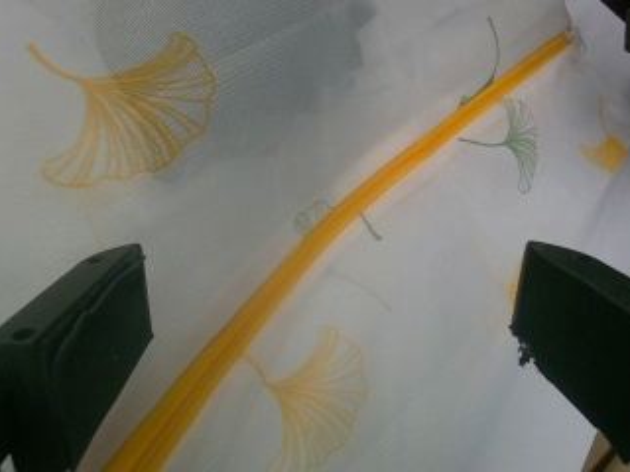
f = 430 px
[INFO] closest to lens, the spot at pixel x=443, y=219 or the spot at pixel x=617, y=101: The spot at pixel x=443, y=219.
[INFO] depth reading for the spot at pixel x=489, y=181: 235 millimeters.
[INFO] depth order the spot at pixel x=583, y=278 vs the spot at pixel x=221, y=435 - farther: The spot at pixel x=221, y=435.
